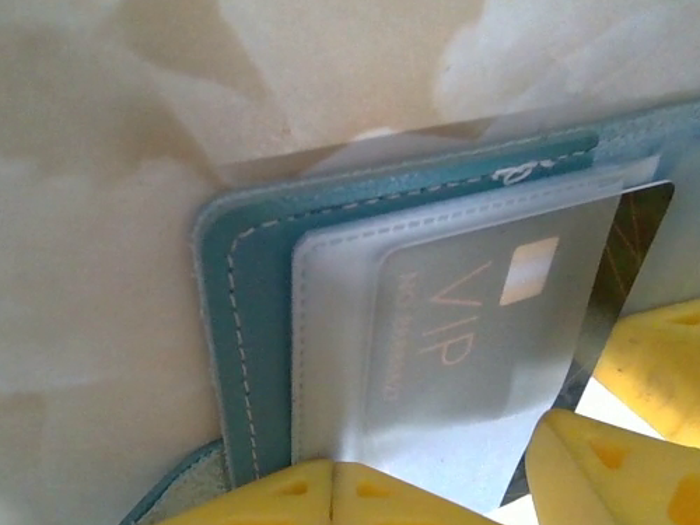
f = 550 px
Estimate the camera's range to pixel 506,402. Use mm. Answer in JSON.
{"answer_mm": 101}
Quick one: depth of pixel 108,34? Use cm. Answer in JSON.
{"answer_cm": 4.8}
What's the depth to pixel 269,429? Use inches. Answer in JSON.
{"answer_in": 3.1}
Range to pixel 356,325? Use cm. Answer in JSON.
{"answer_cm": 7.3}
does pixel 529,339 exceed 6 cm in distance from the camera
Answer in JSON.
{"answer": true}
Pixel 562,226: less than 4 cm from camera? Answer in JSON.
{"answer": false}
